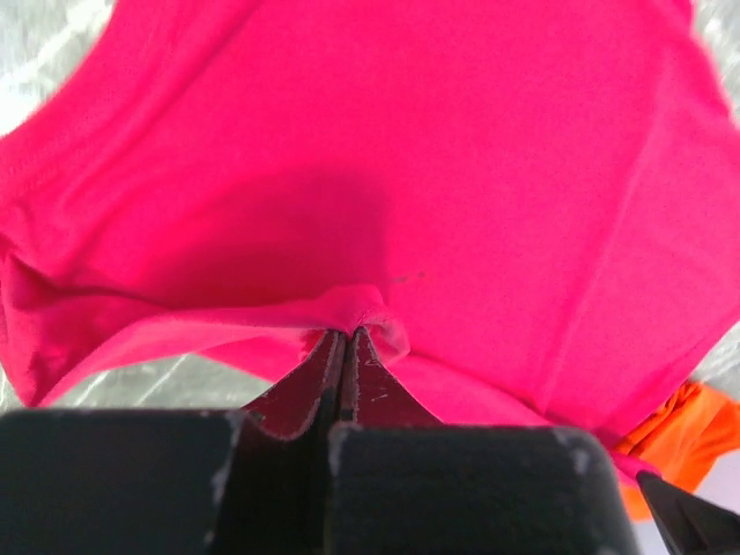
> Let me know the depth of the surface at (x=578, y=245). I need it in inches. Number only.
13.7
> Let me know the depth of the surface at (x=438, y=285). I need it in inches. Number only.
12.7
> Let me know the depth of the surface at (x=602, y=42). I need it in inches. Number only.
10.5
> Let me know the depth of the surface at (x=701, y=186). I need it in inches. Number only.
14.2
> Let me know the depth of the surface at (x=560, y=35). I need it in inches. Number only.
10.1
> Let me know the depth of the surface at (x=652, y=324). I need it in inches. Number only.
17.3
